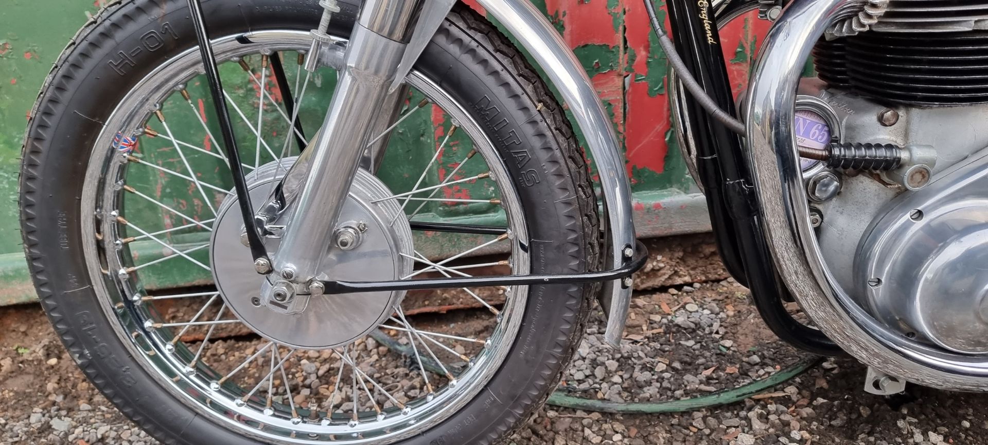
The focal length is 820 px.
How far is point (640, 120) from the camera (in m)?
1.407
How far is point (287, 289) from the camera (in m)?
0.886
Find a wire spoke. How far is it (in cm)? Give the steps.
Pixel: (433, 187)
Endpoints: (370, 202), (490, 173)
Span in pixels = sqrt((490 - 370)^2 + (202 - 173)^2) = 123 px
Real span ≈ 14.0 cm
Depth = focal length * real span / span in pixels = 820 * 14.0 / 123 = 93.3 cm
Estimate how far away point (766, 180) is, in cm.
81.1
